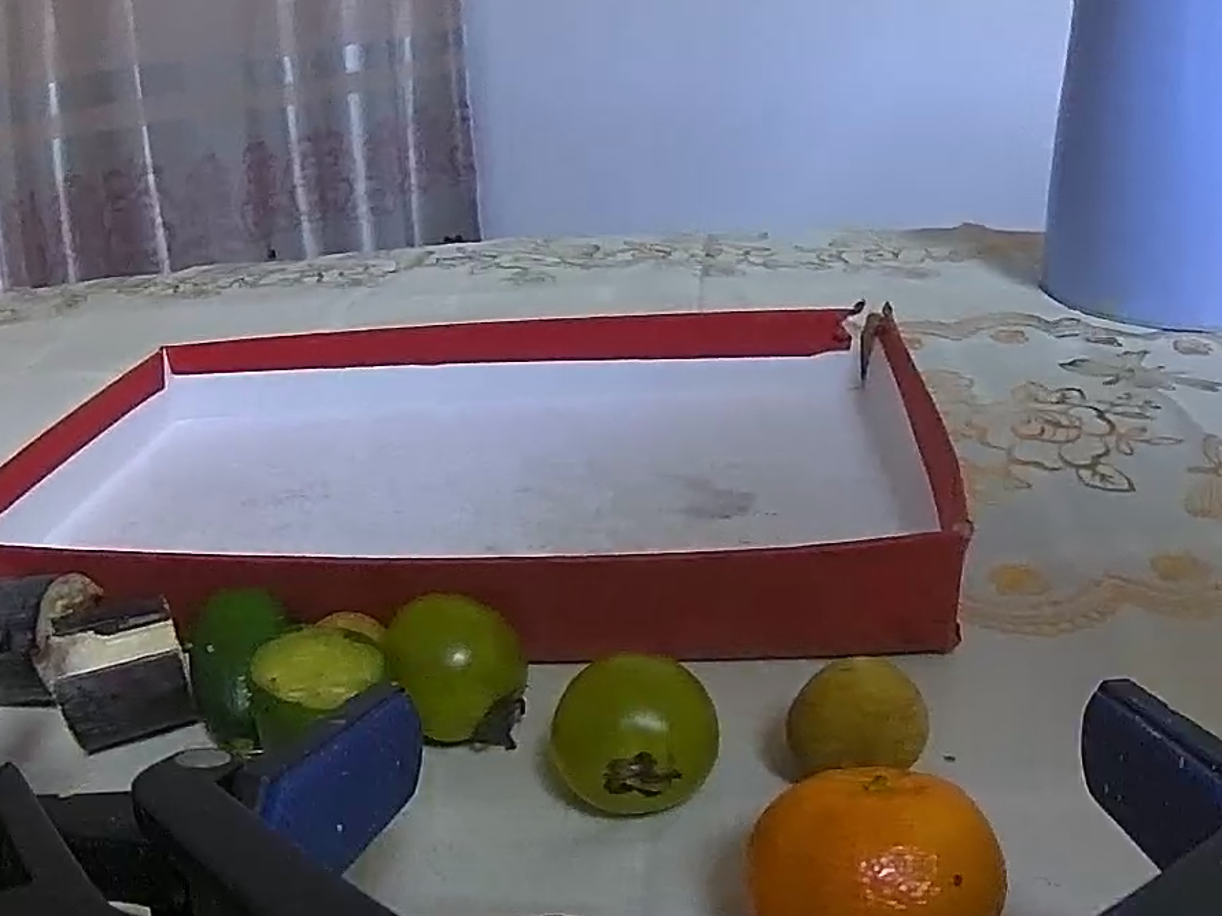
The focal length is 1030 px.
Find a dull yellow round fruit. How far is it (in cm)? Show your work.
Location: (857, 712)
Opposite edges: (786, 720), (925, 709)
Apparent size = sqrt((925 - 786)**2 + (720 - 709)**2) = 139 px
Real size ~ 3.0 cm
Depth = focal length * real size / apparent size = 1030 * 3.0 / 139 = 22.2 cm
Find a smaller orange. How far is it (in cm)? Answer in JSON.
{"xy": [872, 867], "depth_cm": 15.3}
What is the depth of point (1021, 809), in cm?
20.6
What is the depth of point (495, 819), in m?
0.21
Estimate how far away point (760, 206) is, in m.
1.27
